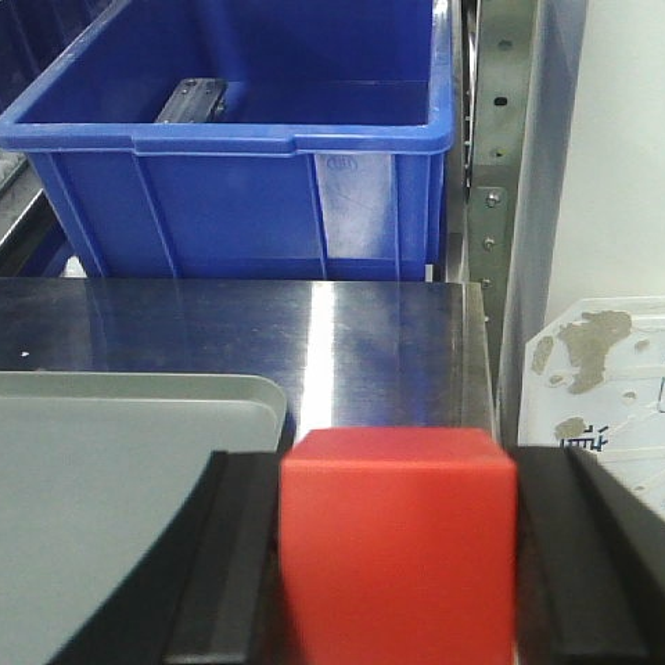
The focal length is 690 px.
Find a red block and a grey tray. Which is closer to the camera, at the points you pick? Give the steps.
Red block: at (399, 516), depth ≈ 9.2 cm
Grey tray: at (76, 464), depth ≈ 42.1 cm
Comparison: 9.2 < 42.1
Closer to the camera: red block
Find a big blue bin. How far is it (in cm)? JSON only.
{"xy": [313, 180], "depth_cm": 53.6}
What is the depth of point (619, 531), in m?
0.085
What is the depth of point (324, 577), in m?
0.093
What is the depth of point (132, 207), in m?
0.565
